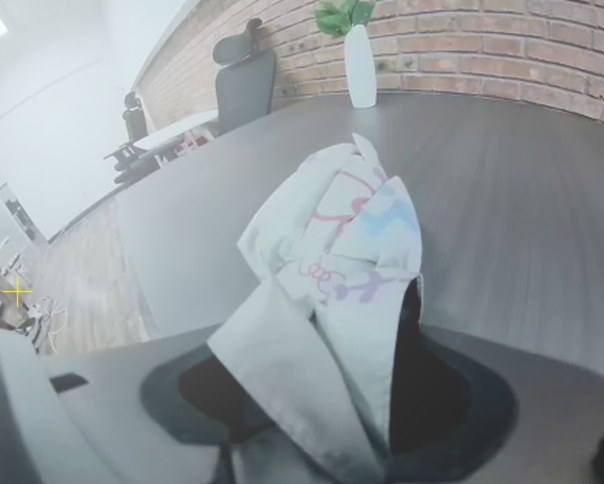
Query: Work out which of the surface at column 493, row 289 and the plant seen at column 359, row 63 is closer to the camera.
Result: surface at column 493, row 289
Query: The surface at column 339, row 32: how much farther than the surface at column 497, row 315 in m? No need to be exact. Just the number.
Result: 0.29
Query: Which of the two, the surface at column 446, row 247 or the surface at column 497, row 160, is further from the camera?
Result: surface at column 497, row 160
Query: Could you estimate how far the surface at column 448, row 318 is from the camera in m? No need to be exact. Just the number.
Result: 0.12
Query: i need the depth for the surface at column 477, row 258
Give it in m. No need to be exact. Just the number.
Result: 0.13
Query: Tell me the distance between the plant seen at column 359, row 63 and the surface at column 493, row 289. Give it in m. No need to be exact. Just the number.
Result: 0.55
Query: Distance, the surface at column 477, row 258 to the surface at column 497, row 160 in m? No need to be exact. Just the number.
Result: 0.18
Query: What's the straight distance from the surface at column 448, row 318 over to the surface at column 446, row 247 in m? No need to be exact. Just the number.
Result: 0.06
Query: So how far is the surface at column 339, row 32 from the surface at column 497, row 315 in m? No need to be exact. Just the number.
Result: 0.63
